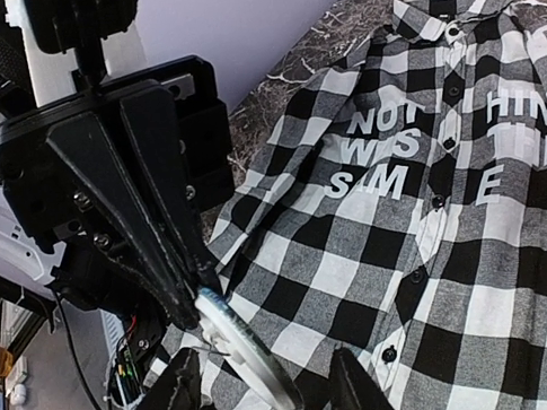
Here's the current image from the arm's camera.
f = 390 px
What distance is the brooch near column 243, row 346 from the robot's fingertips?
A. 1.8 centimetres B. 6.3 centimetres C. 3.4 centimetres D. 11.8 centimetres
A
